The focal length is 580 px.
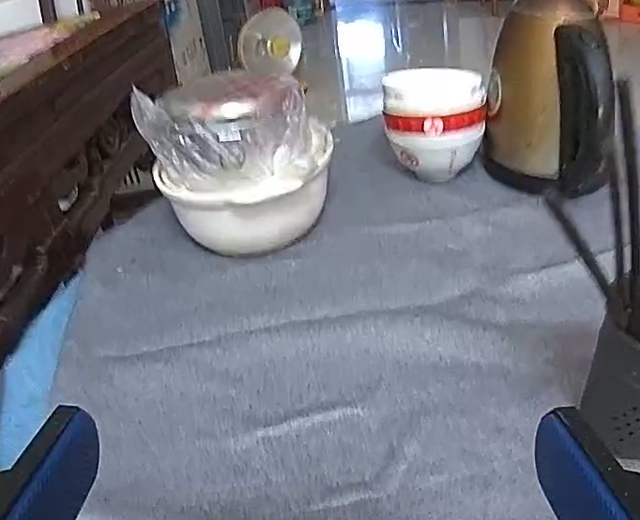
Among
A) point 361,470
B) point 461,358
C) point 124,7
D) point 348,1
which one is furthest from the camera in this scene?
point 348,1

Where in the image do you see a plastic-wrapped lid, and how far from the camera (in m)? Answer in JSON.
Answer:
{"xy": [236, 112], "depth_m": 0.484}

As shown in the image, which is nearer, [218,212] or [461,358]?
[461,358]

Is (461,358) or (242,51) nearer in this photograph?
(461,358)

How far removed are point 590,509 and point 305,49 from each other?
358.3 cm

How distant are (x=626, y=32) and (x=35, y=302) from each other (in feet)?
12.864

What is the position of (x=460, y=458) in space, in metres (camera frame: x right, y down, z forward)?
(0.090, 0.128, 0.347)

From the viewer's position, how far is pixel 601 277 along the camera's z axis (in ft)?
0.836

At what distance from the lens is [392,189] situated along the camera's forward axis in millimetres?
635

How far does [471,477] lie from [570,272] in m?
0.230

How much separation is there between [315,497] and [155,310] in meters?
0.247

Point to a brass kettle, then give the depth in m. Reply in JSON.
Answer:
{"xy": [549, 103], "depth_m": 0.533}

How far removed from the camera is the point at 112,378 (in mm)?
440

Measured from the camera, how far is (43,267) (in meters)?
0.563

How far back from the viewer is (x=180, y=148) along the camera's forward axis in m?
0.495

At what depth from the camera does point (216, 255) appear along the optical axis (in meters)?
0.570

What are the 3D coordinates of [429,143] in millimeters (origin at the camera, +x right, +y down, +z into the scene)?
(115, -122, 589)

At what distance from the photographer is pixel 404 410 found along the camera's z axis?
386mm

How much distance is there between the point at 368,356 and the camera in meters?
0.433
